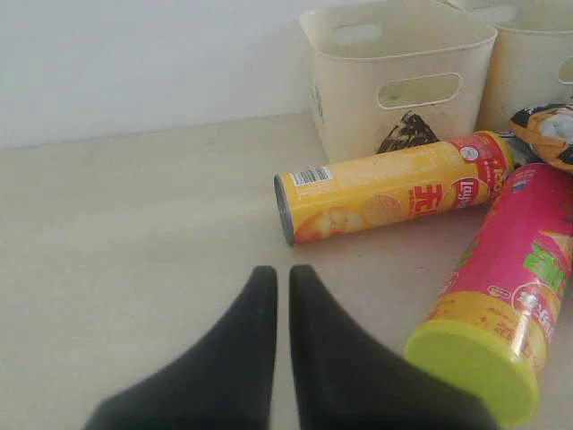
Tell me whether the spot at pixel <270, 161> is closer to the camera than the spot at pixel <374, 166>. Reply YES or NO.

NO

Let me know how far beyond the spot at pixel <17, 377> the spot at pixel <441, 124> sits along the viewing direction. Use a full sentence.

The depth gap between the spot at pixel <17, 377> and the farther spot at pixel <441, 124> is 120mm.

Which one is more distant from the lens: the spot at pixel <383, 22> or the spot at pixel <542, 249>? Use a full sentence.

Checking the spot at pixel <383, 22> against the spot at pixel <542, 249>, the farther from the camera turns out to be the spot at pixel <383, 22>.

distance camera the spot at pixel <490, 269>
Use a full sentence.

The distance between the camera and the spot at pixel <490, 269> comes out to 275mm.

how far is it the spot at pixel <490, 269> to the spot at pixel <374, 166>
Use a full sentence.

Measured point to point, the spot at pixel <490, 269> and the spot at pixel <374, 166> are 149mm apart.

